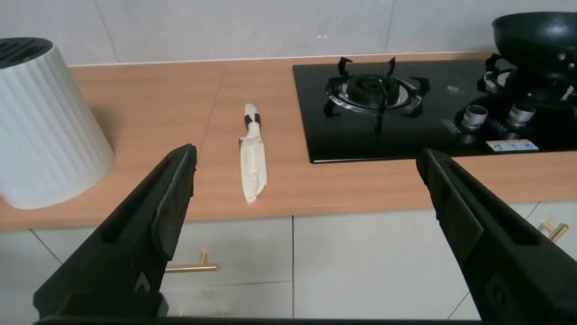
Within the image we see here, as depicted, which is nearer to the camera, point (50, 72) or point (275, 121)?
point (50, 72)

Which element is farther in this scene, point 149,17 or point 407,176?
point 149,17

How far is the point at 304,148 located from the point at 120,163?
307 millimetres

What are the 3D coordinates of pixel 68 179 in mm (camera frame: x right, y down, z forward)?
(-319, 25, 422)

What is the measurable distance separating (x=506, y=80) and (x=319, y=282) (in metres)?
0.618

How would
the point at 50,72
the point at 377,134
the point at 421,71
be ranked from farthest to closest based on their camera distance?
1. the point at 421,71
2. the point at 377,134
3. the point at 50,72

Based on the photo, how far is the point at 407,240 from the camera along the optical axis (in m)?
0.526

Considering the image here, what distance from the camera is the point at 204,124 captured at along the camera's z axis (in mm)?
558

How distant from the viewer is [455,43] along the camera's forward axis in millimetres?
882

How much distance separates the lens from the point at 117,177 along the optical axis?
1.511ft

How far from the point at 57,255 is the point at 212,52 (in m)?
0.619

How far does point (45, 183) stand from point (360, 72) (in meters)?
0.645

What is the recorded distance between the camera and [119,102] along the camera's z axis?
0.627m

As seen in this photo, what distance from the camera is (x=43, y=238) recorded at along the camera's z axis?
1.466 ft

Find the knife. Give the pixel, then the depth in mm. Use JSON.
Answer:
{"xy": [254, 162], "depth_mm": 459}

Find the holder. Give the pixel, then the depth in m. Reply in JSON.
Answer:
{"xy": [45, 122], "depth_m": 0.378}

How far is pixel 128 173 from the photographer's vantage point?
0.465 meters

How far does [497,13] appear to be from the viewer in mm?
837

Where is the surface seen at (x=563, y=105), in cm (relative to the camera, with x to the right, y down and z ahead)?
(56.3, -11.7, 59.3)
